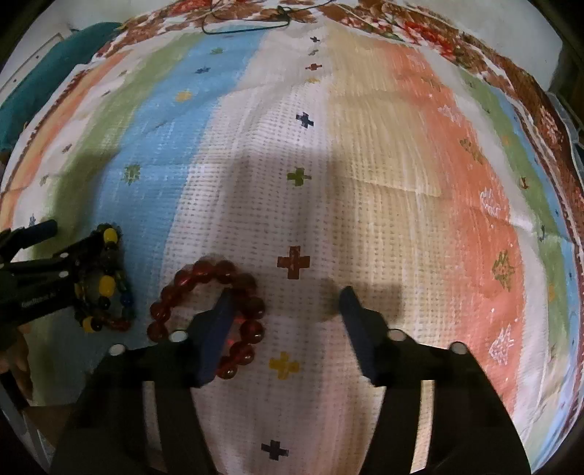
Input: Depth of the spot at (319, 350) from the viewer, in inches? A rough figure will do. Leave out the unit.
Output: 4
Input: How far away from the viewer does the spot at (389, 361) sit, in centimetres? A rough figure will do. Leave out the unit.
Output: 6
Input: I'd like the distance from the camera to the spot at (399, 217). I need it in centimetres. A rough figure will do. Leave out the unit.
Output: 14
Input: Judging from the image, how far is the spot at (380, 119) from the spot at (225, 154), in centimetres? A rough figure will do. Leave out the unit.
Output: 14
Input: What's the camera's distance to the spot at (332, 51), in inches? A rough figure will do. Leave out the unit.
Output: 9
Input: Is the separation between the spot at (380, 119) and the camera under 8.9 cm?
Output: Nope
